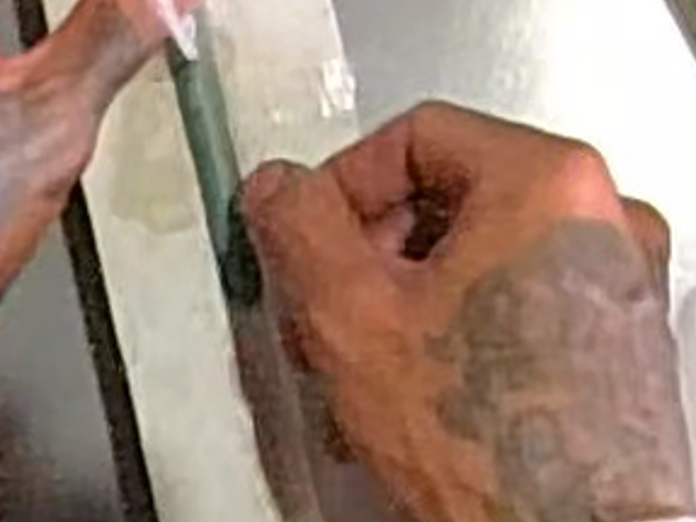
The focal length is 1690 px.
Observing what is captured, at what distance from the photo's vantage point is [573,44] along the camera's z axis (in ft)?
1.560

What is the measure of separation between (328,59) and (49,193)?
8.9cm

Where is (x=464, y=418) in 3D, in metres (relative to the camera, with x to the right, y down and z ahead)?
(0.022, 0.029, 0.325)

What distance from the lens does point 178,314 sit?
0.417 meters

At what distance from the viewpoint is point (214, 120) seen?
1.372 feet

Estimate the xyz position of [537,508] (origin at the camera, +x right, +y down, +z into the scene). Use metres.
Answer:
(0.034, 0.045, 0.318)

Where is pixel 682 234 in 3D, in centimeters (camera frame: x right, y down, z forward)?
(9.0, -0.8, 47.0)

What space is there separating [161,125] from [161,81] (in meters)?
0.011

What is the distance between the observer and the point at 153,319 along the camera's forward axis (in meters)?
0.417

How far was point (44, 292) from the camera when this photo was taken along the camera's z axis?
45.7cm

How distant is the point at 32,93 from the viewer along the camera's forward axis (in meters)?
0.369

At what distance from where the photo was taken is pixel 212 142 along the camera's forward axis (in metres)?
0.418

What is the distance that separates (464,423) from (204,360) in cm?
10.9

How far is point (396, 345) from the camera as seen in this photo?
336 millimetres

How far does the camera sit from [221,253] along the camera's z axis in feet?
1.371
